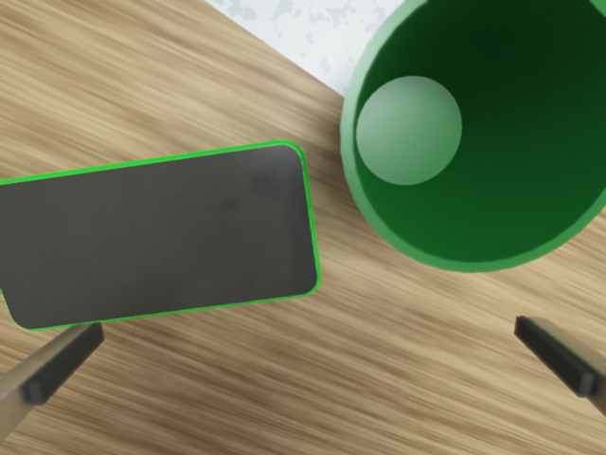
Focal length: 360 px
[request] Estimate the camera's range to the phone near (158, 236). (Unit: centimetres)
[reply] Around 16.6 centimeters.
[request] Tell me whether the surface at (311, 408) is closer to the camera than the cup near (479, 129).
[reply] No.
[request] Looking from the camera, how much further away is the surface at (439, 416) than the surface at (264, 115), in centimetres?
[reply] The surface at (439, 416) is farther by 4.1 centimeters.
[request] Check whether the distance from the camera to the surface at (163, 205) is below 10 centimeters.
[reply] No.
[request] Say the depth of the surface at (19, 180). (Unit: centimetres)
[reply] I'd estimate 16.0 centimeters.
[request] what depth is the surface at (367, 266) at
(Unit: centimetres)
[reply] The camera is 17.9 centimeters from the surface at (367, 266).
